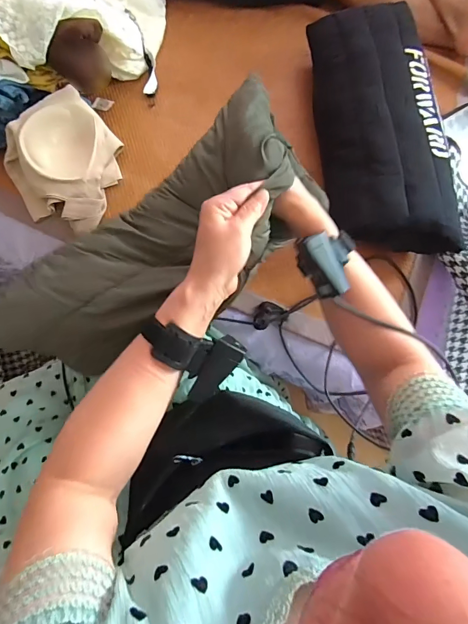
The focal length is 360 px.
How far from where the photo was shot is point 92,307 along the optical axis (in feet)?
1.346

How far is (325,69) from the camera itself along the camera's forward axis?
0.627 m

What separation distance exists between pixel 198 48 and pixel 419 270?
651 millimetres

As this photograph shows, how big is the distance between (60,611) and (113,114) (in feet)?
2.443

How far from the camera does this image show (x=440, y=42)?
737 mm

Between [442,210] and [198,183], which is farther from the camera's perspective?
[442,210]

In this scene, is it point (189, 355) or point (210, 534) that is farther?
point (189, 355)

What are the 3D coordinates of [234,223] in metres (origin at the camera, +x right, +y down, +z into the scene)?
(-0.001, -0.089, 0.346)

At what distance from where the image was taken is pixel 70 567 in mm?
255

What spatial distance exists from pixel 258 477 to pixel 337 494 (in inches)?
2.51

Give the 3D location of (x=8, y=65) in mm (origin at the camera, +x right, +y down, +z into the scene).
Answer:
(-401, -439, 574)

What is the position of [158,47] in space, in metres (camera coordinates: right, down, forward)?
(-0.164, -0.571, 0.702)

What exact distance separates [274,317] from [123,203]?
0.346m

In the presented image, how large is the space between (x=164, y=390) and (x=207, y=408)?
9.8cm

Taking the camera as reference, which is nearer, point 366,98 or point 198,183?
point 198,183

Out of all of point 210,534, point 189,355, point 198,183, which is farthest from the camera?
point 198,183

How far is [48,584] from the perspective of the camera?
9.63 inches

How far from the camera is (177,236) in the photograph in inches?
16.85

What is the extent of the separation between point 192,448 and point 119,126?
60.4 centimetres

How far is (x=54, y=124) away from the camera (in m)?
0.602

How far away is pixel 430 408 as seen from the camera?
332mm

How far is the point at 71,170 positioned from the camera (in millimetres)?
642

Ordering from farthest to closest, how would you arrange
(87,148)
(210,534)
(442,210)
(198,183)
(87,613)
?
(87,148)
(442,210)
(198,183)
(210,534)
(87,613)
